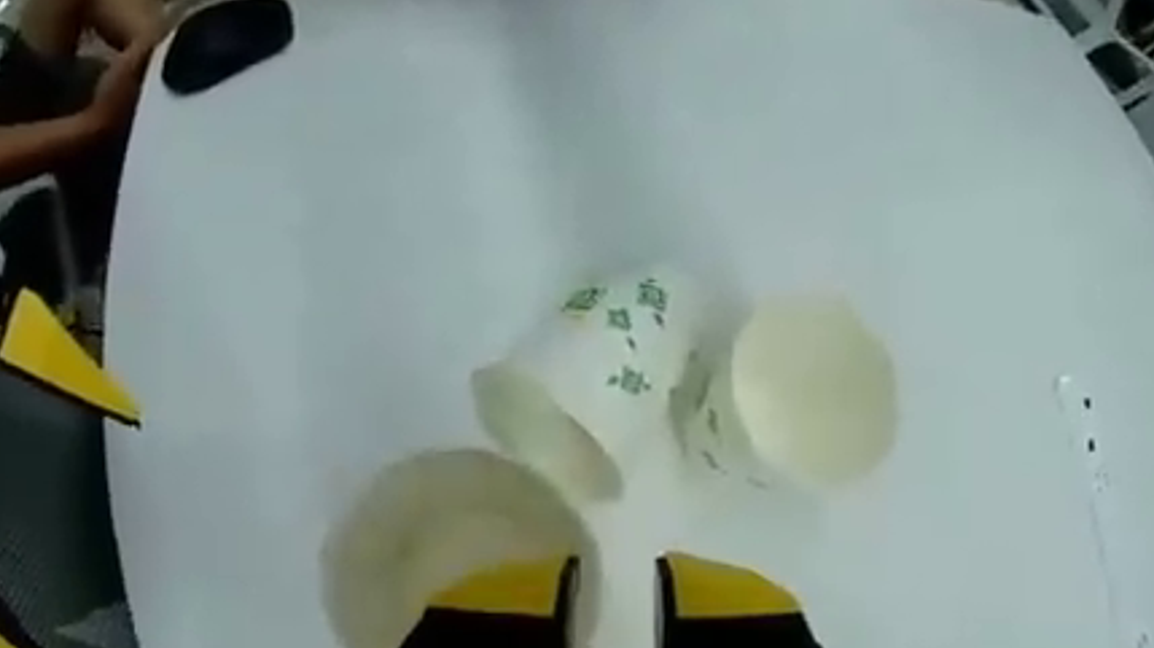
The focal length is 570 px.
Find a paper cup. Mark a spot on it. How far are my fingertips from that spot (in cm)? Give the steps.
Where the fingertips would meet: pixel (657, 514), depth ≈ 12.8 cm
Paper cup: pixel (568, 404), depth ≈ 18.2 cm
Ahead = object depth - fingertip depth = 18.2 - 12.8 = 5.4 cm
Right of the fingertips ≈ -2.5 cm
Down from the fingertips ≈ -1.6 cm
Distance = √(ahead² + right² + down²) = √(5.4² + (-2.5)² + (-1.6)²) = 6.2 cm
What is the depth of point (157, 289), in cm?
23.0
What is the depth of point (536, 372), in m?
0.191
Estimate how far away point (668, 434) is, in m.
0.254
